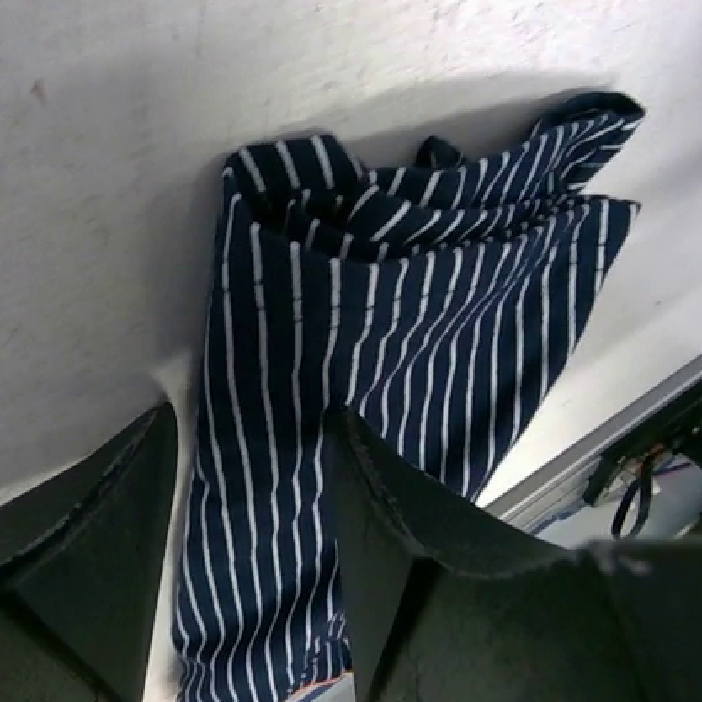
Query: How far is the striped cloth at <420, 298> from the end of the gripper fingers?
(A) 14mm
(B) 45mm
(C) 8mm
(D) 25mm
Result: B
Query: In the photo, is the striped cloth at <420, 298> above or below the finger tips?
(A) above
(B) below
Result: A
